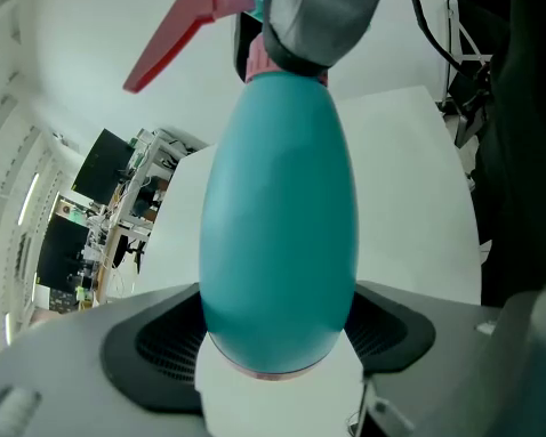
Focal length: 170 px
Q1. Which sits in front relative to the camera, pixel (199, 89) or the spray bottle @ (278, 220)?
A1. spray bottle @ (278, 220)

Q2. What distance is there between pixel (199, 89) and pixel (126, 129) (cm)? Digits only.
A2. 124.2

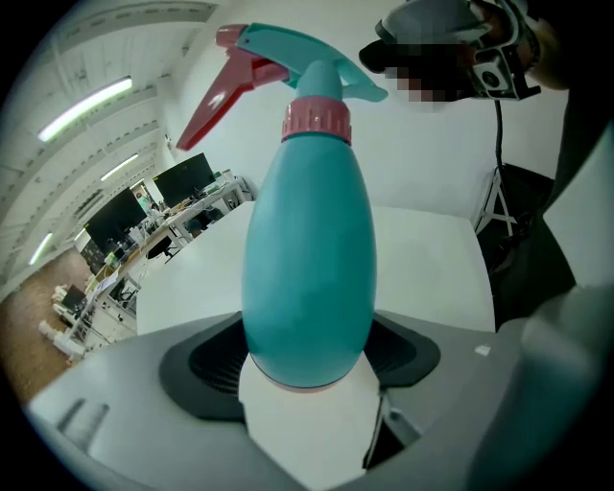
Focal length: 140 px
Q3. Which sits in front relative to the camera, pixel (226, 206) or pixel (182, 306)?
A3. pixel (182, 306)

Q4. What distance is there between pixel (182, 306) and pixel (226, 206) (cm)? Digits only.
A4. 196.0

